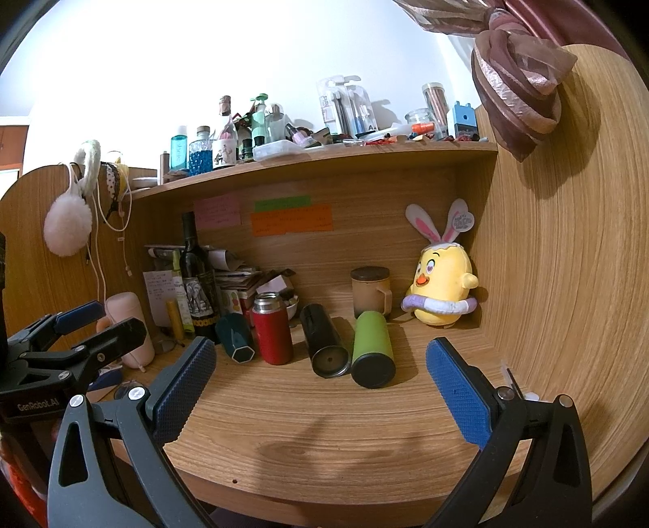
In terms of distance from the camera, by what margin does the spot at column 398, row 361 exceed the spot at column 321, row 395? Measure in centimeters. 5.9 centimetres
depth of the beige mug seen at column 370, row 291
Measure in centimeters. 53.3 centimetres
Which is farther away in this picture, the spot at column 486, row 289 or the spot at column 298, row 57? the spot at column 298, row 57
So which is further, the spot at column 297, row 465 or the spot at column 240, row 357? the spot at column 240, row 357
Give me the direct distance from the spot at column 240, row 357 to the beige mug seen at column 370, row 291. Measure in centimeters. 30.0 centimetres
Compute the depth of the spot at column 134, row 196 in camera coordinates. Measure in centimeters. 42.7 centimetres
